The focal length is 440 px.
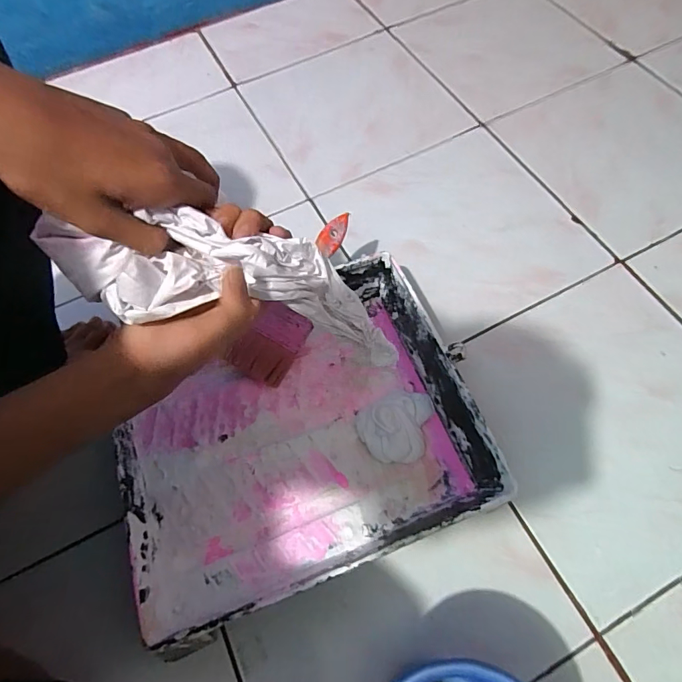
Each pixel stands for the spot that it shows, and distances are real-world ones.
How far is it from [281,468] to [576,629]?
308 mm

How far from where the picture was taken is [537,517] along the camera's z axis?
44.3cm

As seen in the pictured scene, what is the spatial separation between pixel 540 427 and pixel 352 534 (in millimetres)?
239

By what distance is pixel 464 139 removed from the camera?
682 mm

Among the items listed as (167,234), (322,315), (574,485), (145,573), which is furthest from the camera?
(574,485)

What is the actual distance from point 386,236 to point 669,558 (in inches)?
18.64

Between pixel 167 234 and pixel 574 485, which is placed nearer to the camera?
pixel 167 234

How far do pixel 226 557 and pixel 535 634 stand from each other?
11.42 inches

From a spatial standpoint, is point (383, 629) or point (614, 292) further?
point (614, 292)

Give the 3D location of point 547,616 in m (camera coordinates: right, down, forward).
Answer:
(0.189, 0.253, 0.401)

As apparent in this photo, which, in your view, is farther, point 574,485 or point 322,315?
point 574,485

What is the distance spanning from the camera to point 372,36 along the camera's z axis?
801mm

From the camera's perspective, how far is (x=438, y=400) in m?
0.485

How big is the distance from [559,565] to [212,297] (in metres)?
0.406

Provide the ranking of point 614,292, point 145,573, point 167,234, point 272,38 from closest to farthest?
point 167,234 < point 145,573 < point 614,292 < point 272,38

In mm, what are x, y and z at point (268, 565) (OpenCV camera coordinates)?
(-67, 208, 406)

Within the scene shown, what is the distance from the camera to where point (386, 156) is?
67.4 centimetres

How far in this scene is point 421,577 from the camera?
42.4 centimetres

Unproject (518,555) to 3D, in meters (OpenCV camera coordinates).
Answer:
(0.174, 0.210, 0.429)

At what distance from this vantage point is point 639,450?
466 millimetres

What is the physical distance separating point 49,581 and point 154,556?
0.431ft

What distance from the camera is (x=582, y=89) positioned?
2.339 feet

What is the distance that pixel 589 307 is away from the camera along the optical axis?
0.541 meters
